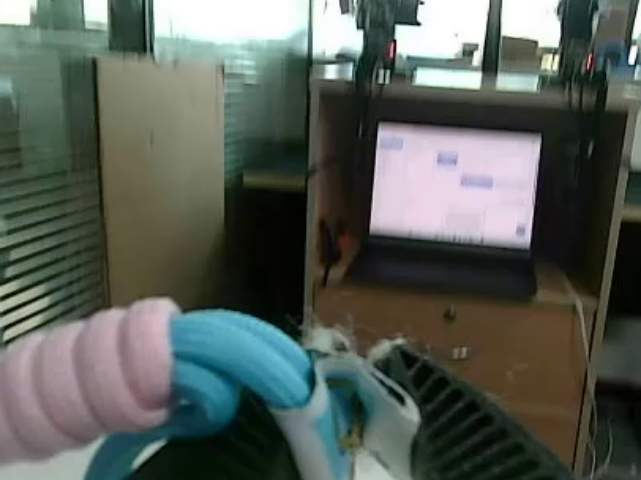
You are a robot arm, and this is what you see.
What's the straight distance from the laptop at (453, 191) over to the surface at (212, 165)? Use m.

Approx. 0.52 m.

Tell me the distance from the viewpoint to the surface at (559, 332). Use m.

Approx. 1.20 m.

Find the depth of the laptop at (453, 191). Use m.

Approx. 1.41 m.

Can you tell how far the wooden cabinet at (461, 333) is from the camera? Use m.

Approx. 1.24 m.

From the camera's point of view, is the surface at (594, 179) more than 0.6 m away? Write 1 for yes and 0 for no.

1

